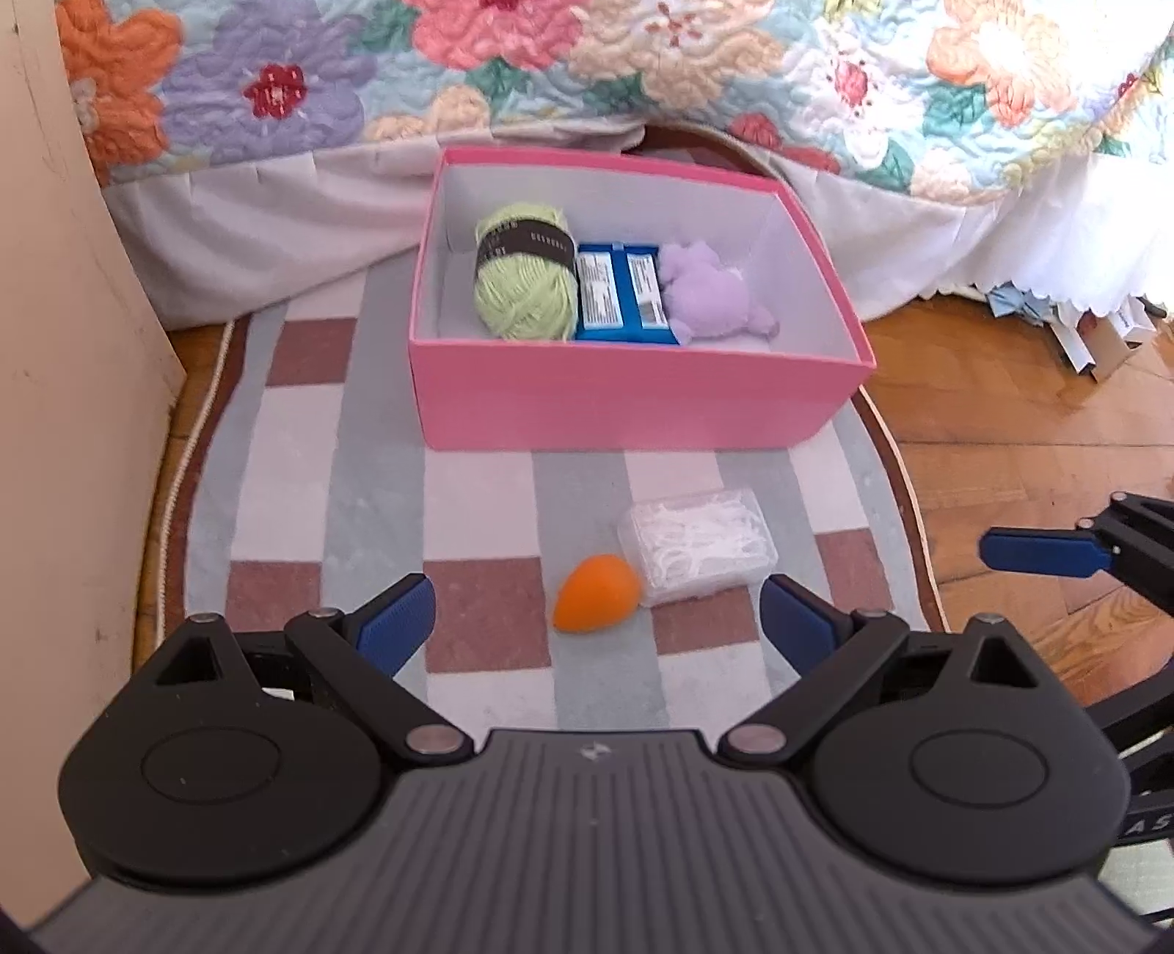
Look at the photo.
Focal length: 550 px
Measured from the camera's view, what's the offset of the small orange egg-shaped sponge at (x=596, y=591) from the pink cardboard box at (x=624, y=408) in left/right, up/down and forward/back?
left: 1.7 cm, down: 10.1 cm, back: 4.0 cm

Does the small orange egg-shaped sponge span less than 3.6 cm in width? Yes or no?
no

